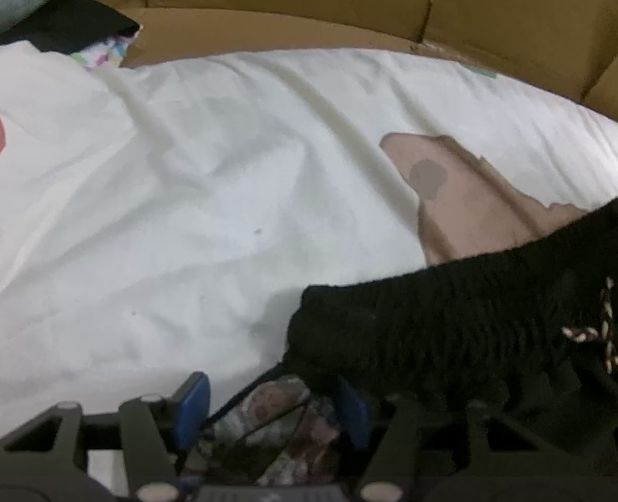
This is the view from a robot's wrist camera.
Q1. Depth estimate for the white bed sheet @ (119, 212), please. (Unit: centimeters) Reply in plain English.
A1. The photo places the white bed sheet @ (119, 212) at a depth of 17.6 cm.

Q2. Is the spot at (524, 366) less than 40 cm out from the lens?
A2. Yes.

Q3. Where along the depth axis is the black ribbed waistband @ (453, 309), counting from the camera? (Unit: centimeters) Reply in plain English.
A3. Looking through the camera, the black ribbed waistband @ (453, 309) is about 18.0 cm away.

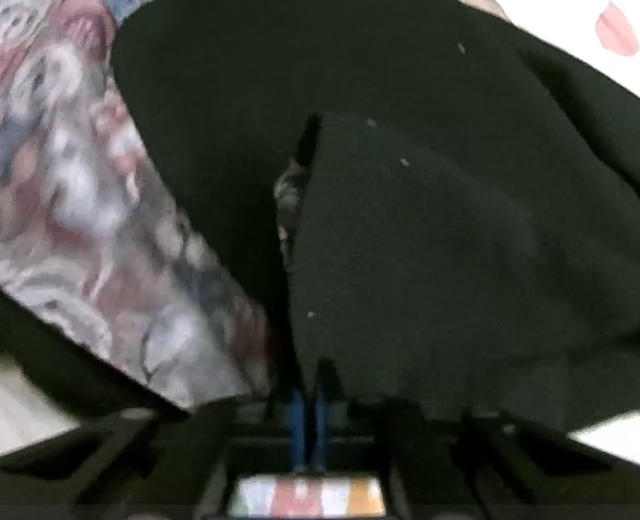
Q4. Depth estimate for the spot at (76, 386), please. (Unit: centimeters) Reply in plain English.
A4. The photo places the spot at (76, 386) at a depth of 20.0 cm.

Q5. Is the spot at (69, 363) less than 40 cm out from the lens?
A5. Yes.

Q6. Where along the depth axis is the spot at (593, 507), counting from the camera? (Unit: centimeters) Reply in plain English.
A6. Looking through the camera, the spot at (593, 507) is about 6.2 cm away.

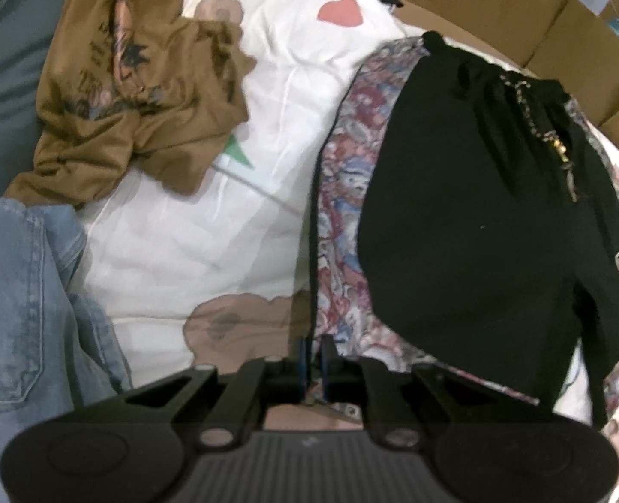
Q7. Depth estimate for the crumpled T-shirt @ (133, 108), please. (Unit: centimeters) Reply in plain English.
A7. The photo places the crumpled T-shirt @ (133, 108) at a depth of 26.2 cm.

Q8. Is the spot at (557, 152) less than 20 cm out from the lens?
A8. No.

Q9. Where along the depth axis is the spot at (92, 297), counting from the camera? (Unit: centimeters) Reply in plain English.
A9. Looking through the camera, the spot at (92, 297) is about 26.1 cm away.

